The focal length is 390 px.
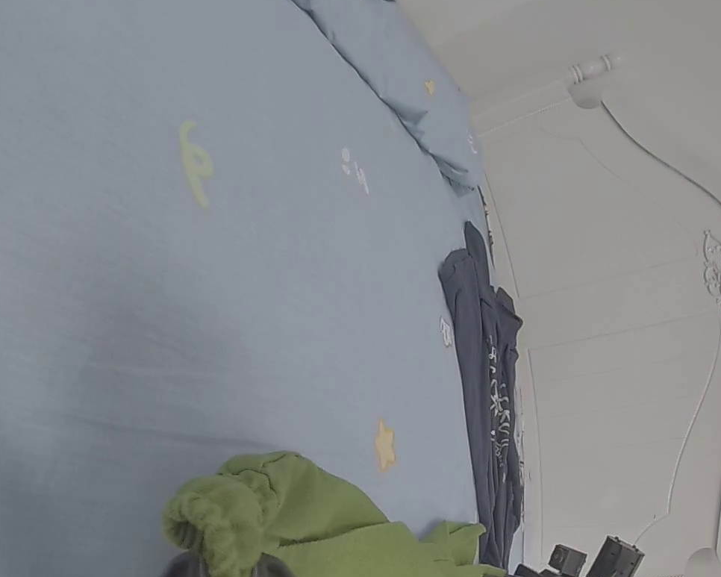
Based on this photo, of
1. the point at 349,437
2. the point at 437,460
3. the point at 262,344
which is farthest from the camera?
the point at 437,460

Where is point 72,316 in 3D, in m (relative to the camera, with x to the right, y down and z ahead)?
(-0.094, 0.006, 0.104)

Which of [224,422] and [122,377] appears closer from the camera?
[122,377]

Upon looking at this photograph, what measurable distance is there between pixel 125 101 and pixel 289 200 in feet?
0.392

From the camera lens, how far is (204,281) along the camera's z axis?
0.164 m

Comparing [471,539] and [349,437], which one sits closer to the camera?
[349,437]

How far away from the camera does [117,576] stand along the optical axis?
0.287 feet

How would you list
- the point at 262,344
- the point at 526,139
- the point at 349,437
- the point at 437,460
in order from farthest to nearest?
the point at 526,139, the point at 437,460, the point at 349,437, the point at 262,344

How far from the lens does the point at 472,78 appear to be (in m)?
1.444

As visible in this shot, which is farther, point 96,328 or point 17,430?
point 96,328

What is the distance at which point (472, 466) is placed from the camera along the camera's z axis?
478 millimetres

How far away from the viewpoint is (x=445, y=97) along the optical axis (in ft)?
2.269

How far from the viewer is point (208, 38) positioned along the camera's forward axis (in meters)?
0.231

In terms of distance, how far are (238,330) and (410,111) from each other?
546 mm

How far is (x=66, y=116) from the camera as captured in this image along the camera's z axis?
12.2 cm

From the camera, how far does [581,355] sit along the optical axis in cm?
89.8

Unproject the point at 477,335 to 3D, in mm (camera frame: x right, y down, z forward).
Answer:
(178, 66, 600)

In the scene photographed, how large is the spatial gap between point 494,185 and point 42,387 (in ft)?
4.055

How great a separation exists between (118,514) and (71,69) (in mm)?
187

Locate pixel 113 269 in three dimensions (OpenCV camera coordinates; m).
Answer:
(-0.090, -0.010, 0.124)

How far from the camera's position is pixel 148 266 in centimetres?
14.0

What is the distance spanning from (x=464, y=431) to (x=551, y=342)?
0.577 metres

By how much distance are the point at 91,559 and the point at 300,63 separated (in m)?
0.403
